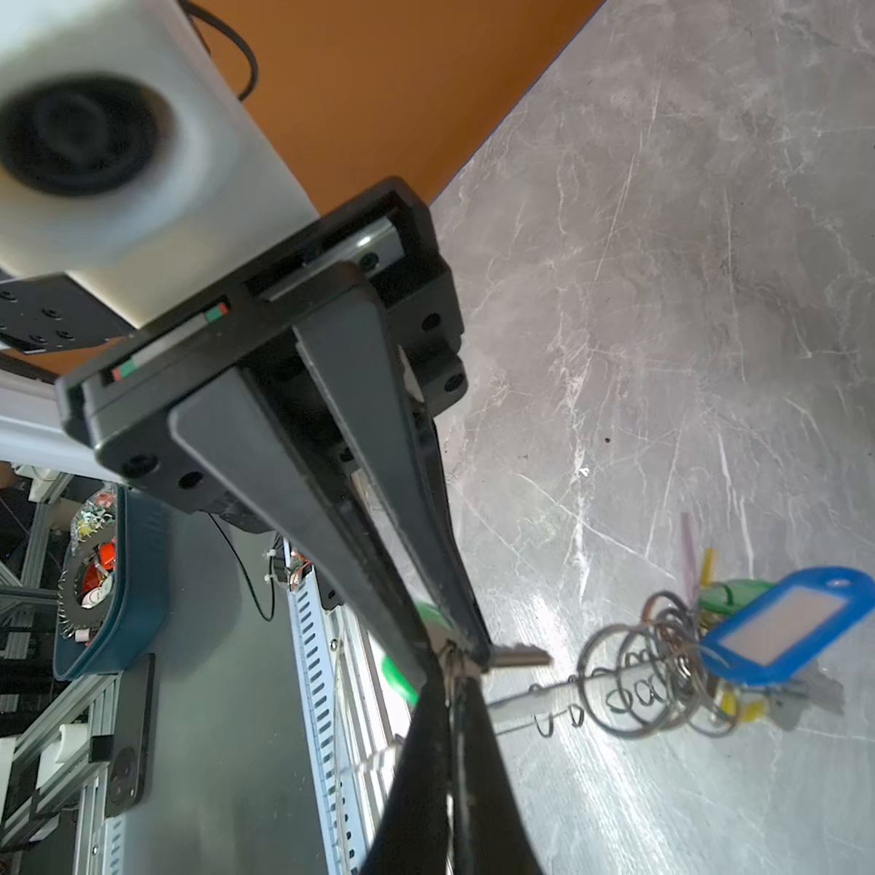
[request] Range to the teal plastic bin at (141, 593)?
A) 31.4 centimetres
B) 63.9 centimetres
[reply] B) 63.9 centimetres
